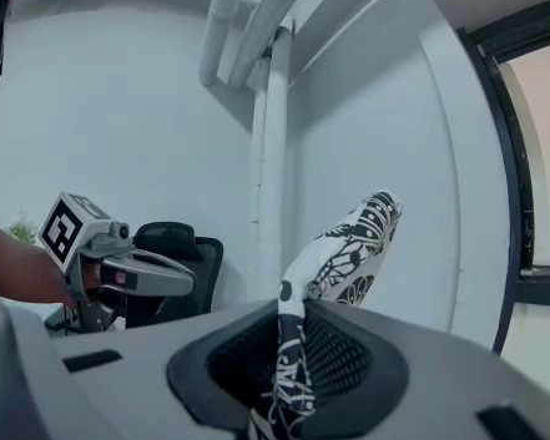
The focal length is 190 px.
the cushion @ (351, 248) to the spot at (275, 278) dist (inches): 25.0
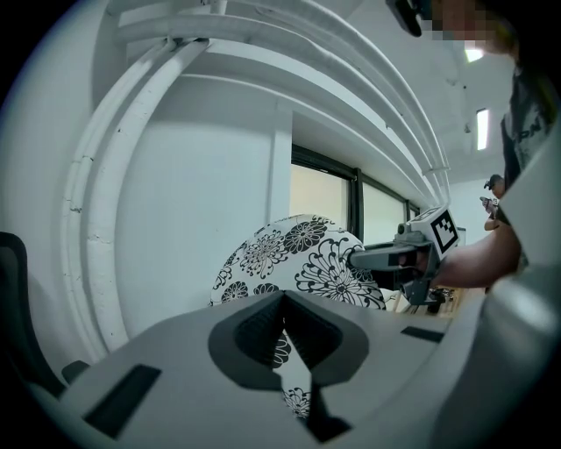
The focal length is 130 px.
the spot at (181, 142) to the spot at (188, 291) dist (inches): 25.0
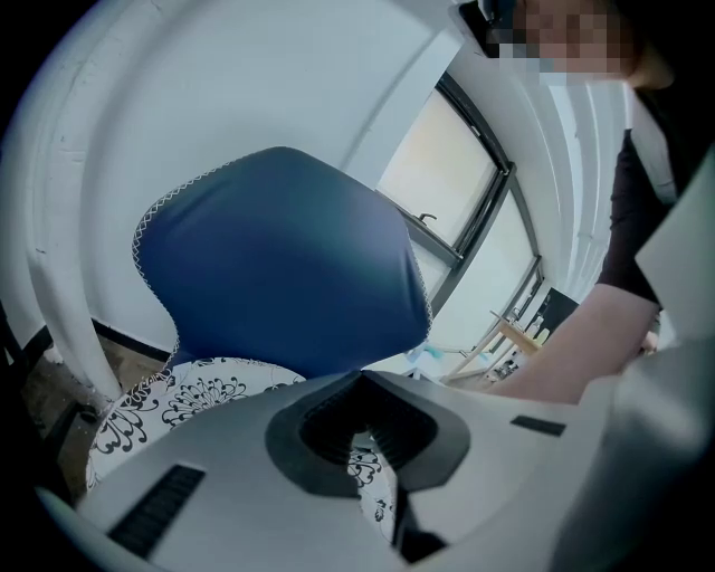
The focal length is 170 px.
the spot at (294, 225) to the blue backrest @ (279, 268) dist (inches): 2.6
